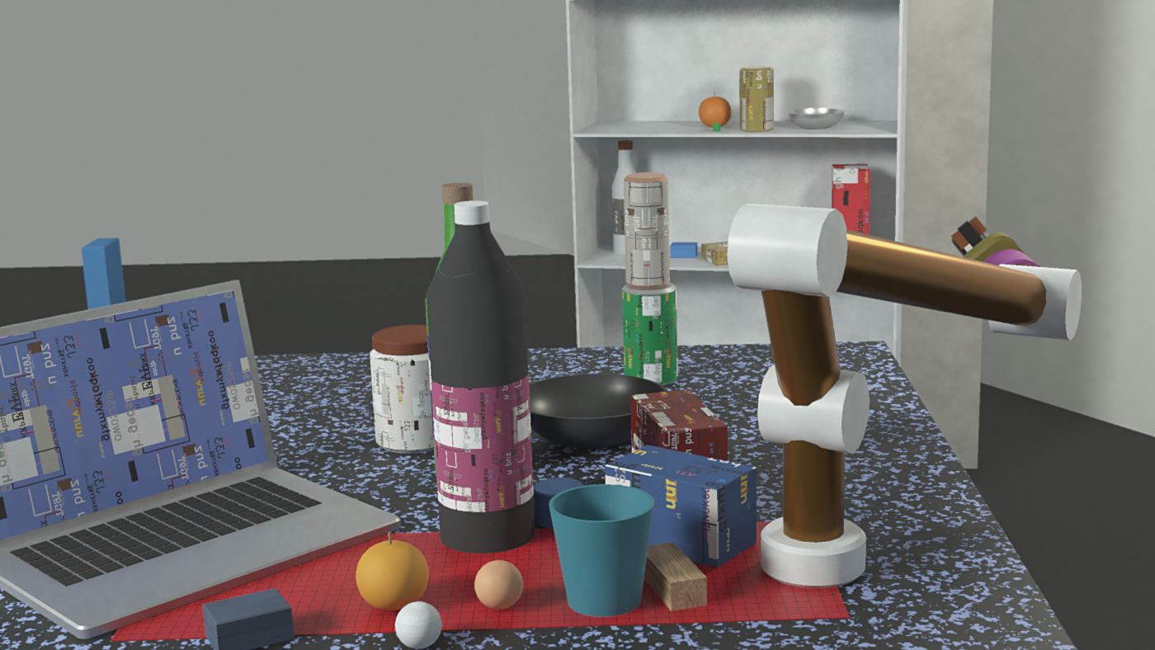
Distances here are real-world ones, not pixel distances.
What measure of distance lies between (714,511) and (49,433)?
2.049 feet

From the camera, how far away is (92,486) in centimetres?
146.7

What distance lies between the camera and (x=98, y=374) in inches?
58.18

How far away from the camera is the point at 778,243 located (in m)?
1.18

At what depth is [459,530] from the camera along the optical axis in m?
1.39

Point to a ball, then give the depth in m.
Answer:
[498, 585], 1.252 m

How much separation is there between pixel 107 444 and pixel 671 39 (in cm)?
193.1

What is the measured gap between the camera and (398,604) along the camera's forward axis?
1259 mm

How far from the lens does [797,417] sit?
4.163 feet

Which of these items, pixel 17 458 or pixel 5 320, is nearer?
pixel 17 458

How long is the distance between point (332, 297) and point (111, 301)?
132.3 cm

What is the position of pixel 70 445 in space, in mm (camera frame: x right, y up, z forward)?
(-478, -113, 1455)

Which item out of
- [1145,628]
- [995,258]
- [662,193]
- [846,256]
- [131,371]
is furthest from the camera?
[1145,628]

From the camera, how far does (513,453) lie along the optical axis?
1377mm

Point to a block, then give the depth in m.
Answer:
[248,621], 1.208 m

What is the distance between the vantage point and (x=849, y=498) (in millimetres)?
1496

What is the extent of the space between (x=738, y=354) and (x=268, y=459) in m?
0.68

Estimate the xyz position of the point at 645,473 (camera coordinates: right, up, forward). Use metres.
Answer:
(0.060, -0.132, 1.366)
